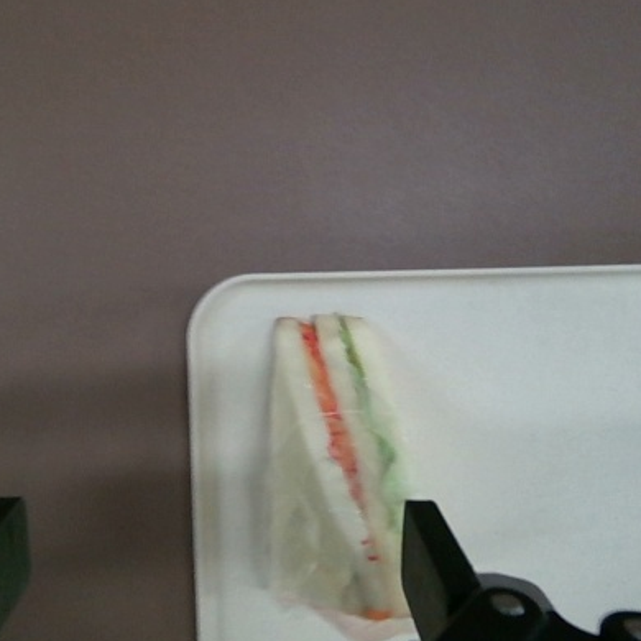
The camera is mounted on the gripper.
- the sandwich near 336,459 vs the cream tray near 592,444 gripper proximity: The sandwich
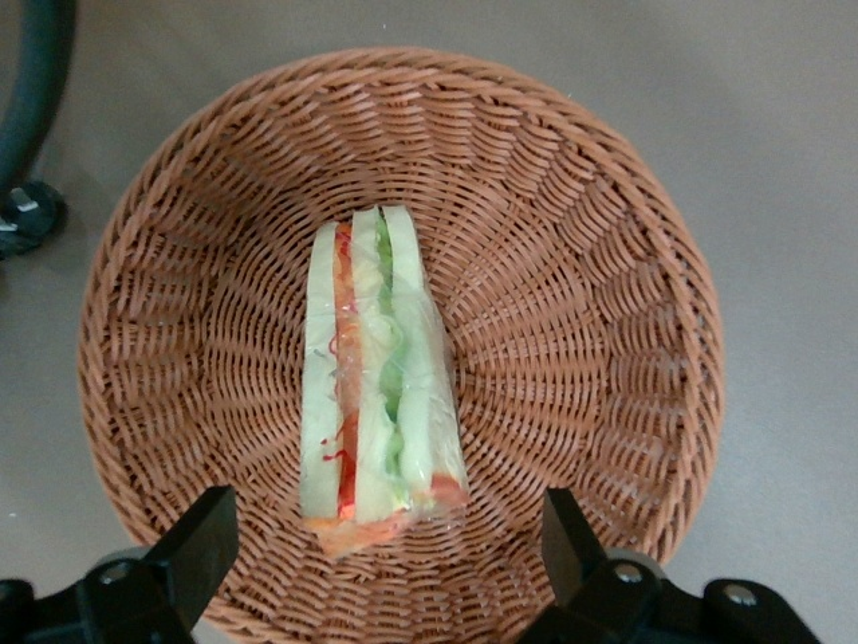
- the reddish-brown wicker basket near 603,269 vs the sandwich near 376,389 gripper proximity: The sandwich
